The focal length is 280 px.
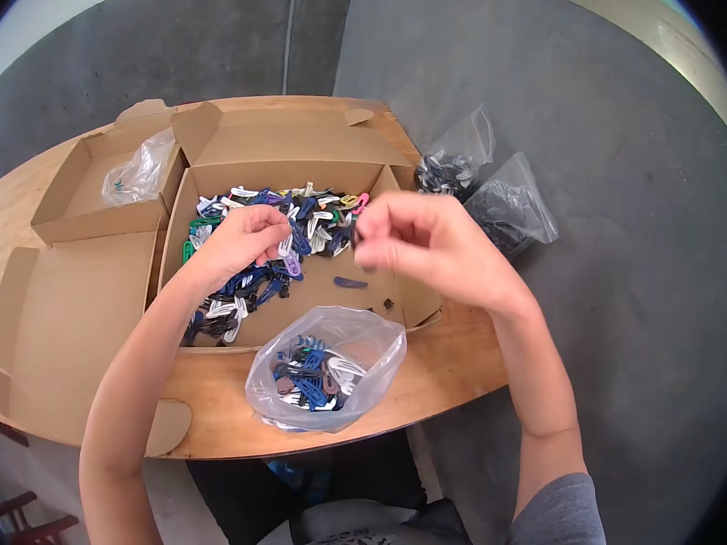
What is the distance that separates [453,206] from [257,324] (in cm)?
27.4

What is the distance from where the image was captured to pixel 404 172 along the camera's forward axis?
57.1 cm

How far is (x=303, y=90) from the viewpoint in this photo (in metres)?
1.104

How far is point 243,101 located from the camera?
0.610 metres

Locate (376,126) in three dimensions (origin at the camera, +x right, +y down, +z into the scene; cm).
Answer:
(3.7, -37.2, 64.6)

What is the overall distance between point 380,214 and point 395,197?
0.061ft

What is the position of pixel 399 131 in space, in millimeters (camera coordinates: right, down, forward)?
(97, -369, 664)

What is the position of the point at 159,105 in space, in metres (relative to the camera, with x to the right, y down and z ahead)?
(-0.435, -0.370, 0.406)

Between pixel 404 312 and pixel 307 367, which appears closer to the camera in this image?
pixel 307 367

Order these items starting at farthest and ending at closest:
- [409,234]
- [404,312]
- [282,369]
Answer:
[404,312] > [282,369] > [409,234]

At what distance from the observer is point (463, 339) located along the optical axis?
15.46 inches

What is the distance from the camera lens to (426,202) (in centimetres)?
17.2

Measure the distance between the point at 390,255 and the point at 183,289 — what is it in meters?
0.182

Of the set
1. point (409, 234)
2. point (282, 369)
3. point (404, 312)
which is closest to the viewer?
point (409, 234)

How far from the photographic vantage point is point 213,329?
31.2 centimetres

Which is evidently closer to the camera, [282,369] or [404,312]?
[282,369]

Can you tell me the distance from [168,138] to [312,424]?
482mm

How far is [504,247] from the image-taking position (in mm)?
360

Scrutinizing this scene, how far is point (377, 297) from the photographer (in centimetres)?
39.5

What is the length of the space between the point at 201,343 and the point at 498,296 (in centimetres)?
32.7

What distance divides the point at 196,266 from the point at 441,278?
8.06 inches

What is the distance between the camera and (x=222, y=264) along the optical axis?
0.767ft

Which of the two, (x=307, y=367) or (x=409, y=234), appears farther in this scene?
(x=307, y=367)
